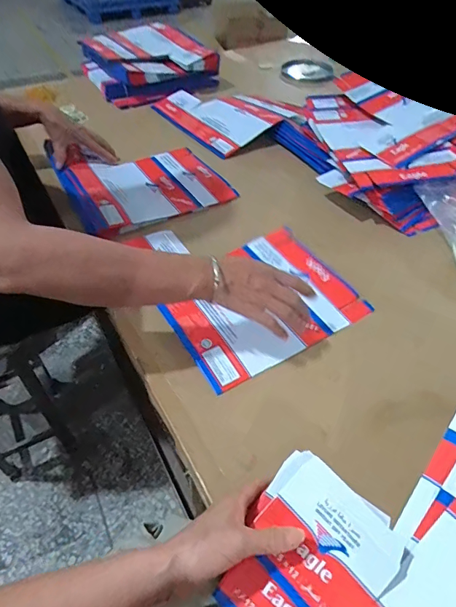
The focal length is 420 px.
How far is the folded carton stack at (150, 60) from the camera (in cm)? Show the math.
Endpoints: (89, 79), (217, 53)
Real size ≈ 39.7 cm
Size in pixels = √((217 - 89)² + (79 - 53)²) = 131 px
Depth = focal length · real size / size in pixels = 420 · 39.7 / 131 = 127.3 cm
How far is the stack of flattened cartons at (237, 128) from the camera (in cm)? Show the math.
Endpoints: (152, 105), (299, 118)
Real size ≈ 39.0 cm
Size in pixels = √((299 - 152)² + (118 - 105)²) = 148 px
Depth = focal length · real size / size in pixels = 420 · 39.0 / 148 = 110.7 cm
